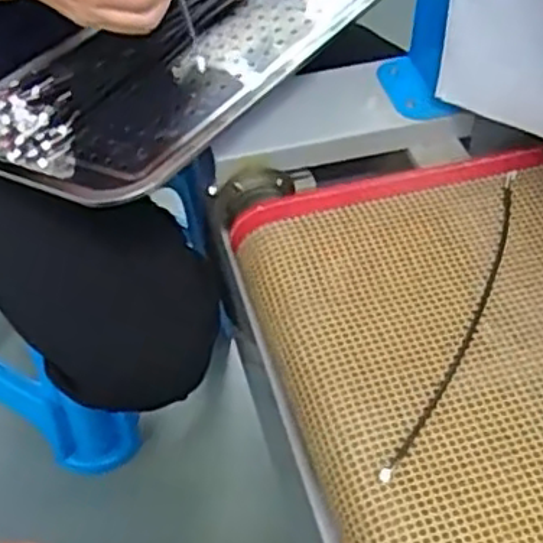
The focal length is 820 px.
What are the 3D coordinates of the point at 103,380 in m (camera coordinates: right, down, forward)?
(-0.141, 0.091, 0.682)

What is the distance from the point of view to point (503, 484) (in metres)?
0.46

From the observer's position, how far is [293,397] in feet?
1.70

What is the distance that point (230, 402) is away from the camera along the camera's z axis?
3.757 feet

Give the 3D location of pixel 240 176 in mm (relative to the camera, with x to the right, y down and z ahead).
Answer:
(-24, -73, 624)

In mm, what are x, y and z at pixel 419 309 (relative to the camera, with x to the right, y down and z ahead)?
(98, 25, 541)

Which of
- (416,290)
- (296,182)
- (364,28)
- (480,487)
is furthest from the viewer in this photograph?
(364,28)

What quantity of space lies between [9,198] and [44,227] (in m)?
0.04

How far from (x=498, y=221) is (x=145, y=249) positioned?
28.7 cm

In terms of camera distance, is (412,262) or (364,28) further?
(364,28)

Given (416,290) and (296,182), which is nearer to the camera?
(416,290)

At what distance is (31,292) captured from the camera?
0.68 m

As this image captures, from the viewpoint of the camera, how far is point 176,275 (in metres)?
0.68

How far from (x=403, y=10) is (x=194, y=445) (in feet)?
2.20

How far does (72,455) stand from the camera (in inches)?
43.01

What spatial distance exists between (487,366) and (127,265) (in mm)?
297

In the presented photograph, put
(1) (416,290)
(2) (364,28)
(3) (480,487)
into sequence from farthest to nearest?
(2) (364,28) → (1) (416,290) → (3) (480,487)

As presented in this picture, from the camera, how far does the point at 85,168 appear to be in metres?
0.63

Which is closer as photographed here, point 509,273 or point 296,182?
point 509,273

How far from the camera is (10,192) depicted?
2.173 feet

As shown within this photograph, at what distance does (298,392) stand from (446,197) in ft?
0.63

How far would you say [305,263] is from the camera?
1.873 ft

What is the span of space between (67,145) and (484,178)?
33.1cm
